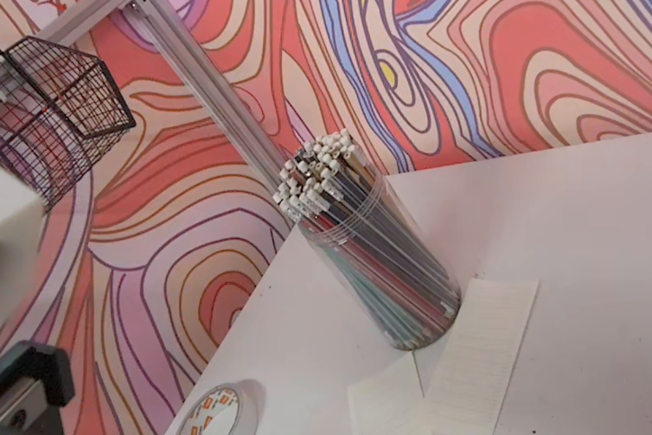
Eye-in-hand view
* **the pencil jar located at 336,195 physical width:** 7.5 cm
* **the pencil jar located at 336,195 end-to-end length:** 20.2 cm
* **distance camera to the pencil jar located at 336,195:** 44.9 cm
